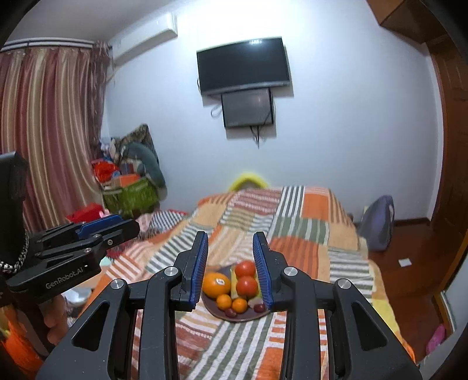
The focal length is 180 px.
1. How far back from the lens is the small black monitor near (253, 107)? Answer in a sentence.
The camera sees the small black monitor near (253, 107) at a depth of 125.3 cm.
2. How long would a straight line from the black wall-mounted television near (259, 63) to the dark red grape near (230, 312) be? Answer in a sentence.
The segment joining the black wall-mounted television near (259, 63) and the dark red grape near (230, 312) has a length of 149.7 cm.
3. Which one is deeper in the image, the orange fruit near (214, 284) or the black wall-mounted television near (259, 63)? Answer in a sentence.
Between the orange fruit near (214, 284) and the black wall-mounted television near (259, 63), the one that lies farther from the camera is the black wall-mounted television.
